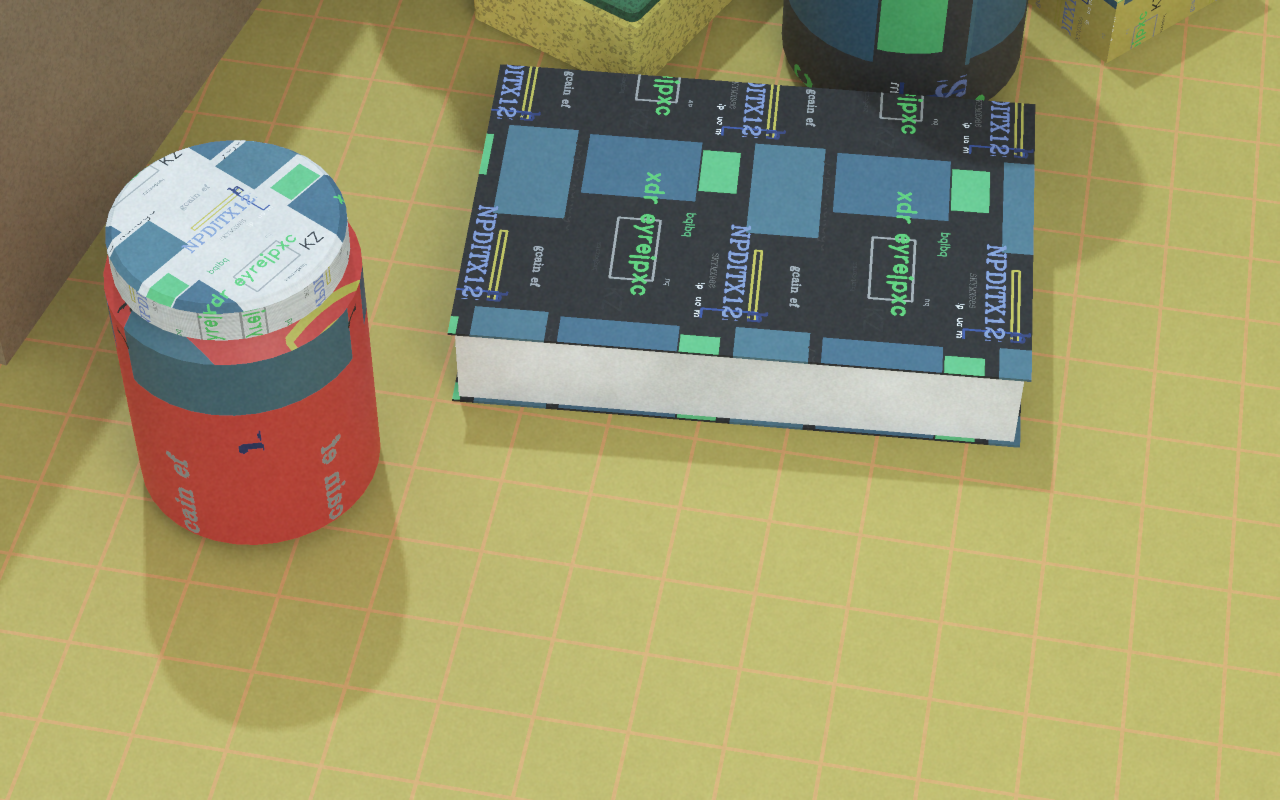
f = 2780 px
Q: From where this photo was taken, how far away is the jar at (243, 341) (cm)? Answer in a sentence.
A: It's about 77.8 centimetres away.
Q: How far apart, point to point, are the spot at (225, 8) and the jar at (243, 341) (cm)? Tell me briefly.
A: Straight line: 23.9 centimetres.
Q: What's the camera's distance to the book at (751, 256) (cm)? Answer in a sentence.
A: That's 88.4 centimetres.
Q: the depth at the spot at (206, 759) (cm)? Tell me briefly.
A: Approximately 79.8 centimetres.
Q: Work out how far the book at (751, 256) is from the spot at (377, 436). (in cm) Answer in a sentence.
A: That's roughly 13.2 centimetres.
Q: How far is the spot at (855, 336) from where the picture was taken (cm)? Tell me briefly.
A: About 86.2 centimetres from the camera.
